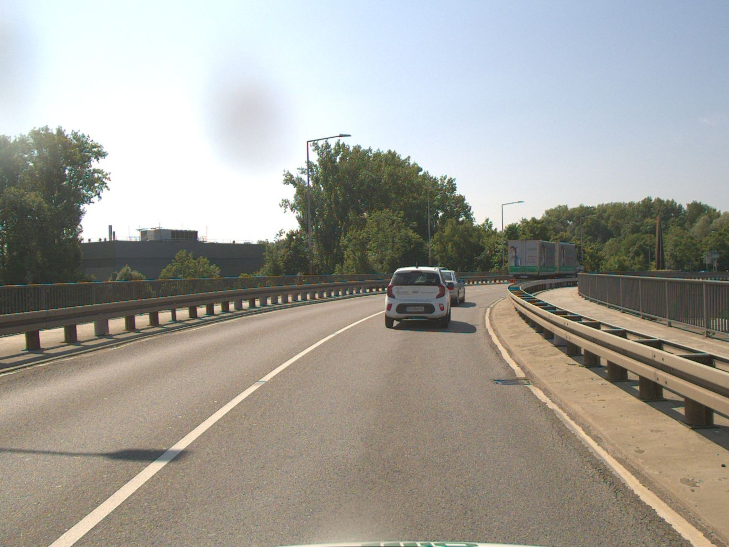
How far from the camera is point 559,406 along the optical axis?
26.1ft

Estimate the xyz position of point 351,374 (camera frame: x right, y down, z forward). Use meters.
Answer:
(-0.18, 1.38, 10.54)

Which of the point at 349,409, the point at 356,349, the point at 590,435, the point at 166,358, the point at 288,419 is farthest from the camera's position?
the point at 356,349

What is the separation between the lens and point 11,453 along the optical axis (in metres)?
6.20

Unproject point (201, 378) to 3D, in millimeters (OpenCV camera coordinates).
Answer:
(-2239, 1372, 10145)

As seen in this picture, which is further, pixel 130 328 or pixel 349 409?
pixel 130 328

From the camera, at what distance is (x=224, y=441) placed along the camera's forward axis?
21.3 feet

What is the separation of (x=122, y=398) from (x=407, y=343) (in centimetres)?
717

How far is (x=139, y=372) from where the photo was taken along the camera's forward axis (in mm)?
10796

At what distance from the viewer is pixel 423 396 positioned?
878cm

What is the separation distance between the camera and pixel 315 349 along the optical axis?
44.8 ft

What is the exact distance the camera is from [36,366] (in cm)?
1123

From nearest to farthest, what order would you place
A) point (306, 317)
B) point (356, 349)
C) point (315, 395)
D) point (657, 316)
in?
point (315, 395) < point (356, 349) < point (657, 316) < point (306, 317)

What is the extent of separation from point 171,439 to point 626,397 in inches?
189

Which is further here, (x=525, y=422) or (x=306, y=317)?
(x=306, y=317)

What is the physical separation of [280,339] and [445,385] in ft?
21.5

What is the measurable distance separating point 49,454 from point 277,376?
448cm

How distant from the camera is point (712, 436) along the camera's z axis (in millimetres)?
6092

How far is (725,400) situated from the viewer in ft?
17.6

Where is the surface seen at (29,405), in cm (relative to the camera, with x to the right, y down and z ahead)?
(-371, 139, 823)

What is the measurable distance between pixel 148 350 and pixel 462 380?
255 inches

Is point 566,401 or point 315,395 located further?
point 315,395

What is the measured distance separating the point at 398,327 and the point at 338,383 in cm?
866
